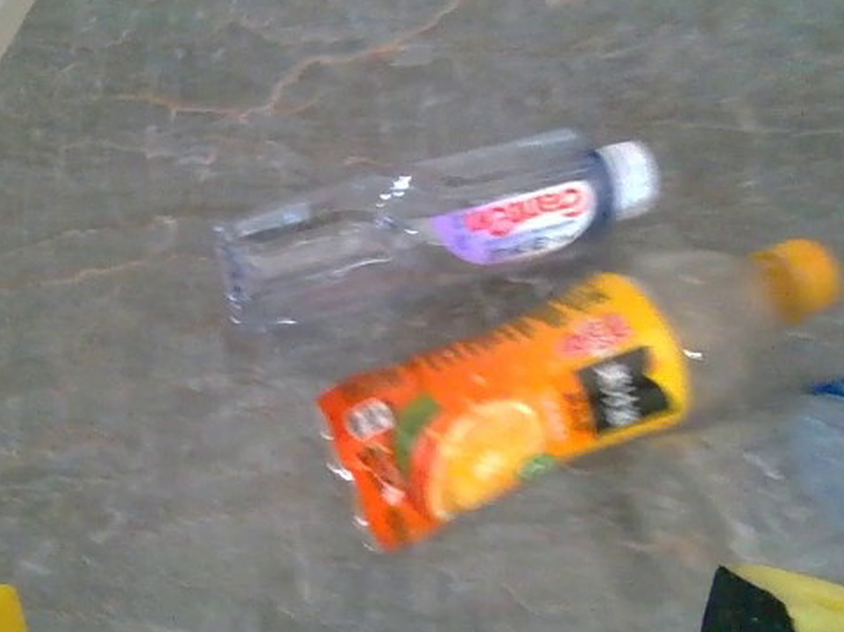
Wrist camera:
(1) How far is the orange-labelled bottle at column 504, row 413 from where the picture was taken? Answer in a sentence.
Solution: The distance between the lens and the orange-labelled bottle at column 504, row 413 is 23.5 centimeters.
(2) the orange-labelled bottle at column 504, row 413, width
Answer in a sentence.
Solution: The width across the orange-labelled bottle at column 504, row 413 works out to 5.7 centimeters.
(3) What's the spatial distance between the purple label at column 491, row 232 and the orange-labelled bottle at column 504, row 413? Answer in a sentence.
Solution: The segment joining the purple label at column 491, row 232 and the orange-labelled bottle at column 504, row 413 has a length of 7.4 centimeters.
